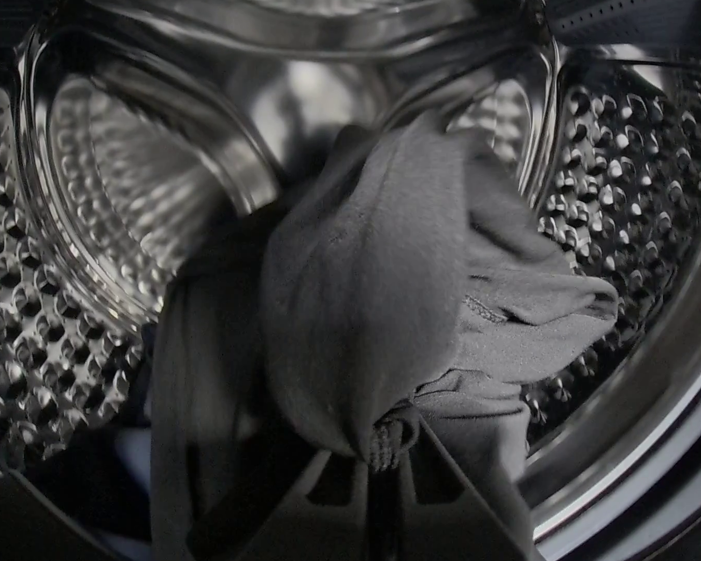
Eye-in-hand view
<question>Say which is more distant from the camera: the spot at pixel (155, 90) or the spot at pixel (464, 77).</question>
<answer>The spot at pixel (464, 77).</answer>
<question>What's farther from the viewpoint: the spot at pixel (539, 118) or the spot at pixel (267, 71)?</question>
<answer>The spot at pixel (539, 118).</answer>
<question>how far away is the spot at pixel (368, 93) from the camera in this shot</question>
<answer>15.7 centimeters.</answer>
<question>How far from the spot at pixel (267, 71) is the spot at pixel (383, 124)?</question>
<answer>8.6 centimeters.</answer>
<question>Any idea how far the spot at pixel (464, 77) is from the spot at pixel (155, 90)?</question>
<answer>23.6 centimeters.</answer>
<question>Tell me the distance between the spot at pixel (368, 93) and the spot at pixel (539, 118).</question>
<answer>20.1 centimeters.</answer>
